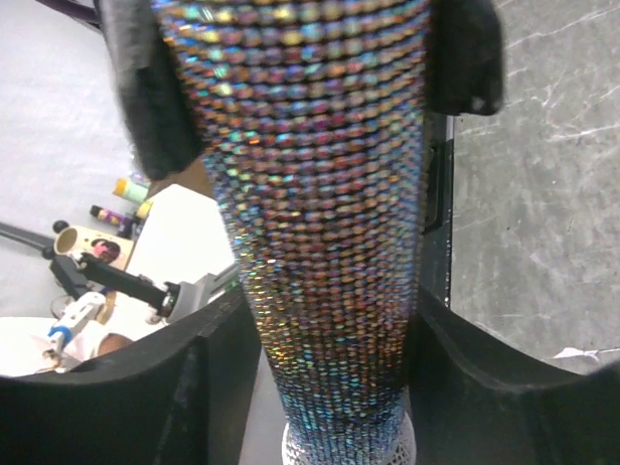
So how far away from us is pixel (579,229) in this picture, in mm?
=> Approx. 322 millimeters
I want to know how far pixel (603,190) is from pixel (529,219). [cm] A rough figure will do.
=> Approx. 6 centimeters
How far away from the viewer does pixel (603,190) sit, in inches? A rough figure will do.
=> Approx. 12 inches
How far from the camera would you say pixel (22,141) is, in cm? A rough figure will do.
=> Approx. 260 centimeters
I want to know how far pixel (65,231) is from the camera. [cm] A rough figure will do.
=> Approx. 248 centimeters
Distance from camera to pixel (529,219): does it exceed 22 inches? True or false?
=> False
